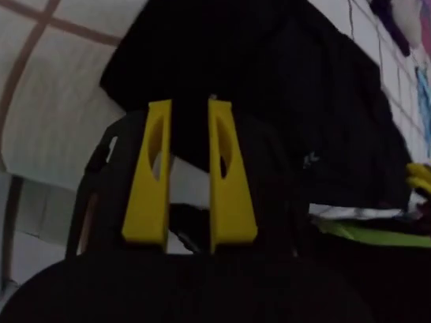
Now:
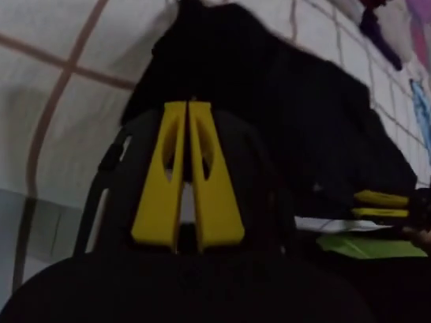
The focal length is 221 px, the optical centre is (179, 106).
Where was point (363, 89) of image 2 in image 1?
[375, 69]
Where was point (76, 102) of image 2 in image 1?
[50, 59]
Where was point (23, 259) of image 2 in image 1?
[11, 236]
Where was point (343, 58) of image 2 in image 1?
[355, 34]
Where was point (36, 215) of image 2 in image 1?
[25, 186]
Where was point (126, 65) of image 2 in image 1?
[111, 18]
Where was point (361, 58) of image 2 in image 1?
[372, 37]
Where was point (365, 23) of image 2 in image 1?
[377, 2]
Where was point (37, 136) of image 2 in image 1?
[4, 99]
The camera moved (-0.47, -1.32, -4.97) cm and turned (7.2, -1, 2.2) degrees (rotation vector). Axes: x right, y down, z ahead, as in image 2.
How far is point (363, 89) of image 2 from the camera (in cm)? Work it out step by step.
In image 1: (375, 69)
Lens distortion: too large to triangulate
Depth by eye ~ 44.4 cm
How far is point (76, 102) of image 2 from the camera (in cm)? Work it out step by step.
In image 1: (50, 59)
Lens distortion: too large to triangulate
Depth by eye ~ 27.2 cm
